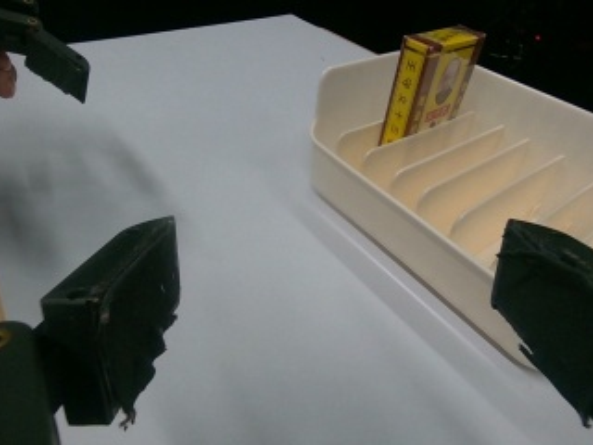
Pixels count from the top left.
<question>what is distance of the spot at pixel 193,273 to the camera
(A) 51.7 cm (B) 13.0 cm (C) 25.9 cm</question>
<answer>(C) 25.9 cm</answer>
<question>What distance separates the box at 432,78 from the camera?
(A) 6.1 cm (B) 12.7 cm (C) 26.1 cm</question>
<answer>(C) 26.1 cm</answer>
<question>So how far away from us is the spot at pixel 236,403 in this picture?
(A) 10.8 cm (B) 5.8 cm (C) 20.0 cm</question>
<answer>(C) 20.0 cm</answer>
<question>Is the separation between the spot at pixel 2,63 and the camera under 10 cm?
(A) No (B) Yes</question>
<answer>(A) No</answer>
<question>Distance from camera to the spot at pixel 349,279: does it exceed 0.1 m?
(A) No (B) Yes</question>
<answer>(B) Yes</answer>
